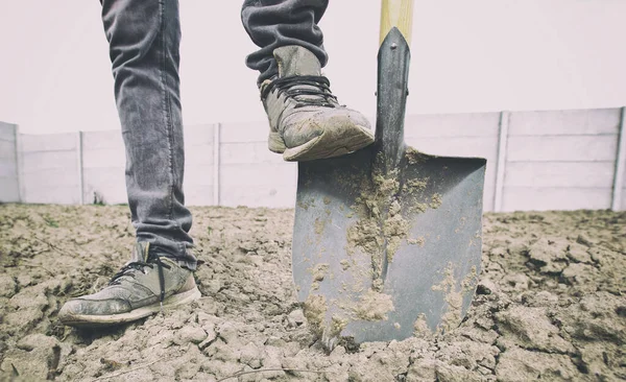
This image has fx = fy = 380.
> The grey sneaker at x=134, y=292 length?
close to 27.7 centimetres
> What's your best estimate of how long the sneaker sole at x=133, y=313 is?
It measures roughly 26.4 centimetres.
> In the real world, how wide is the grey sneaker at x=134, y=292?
10.8 centimetres
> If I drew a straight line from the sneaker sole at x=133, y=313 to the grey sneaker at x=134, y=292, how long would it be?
Approximately 3.9 centimetres.
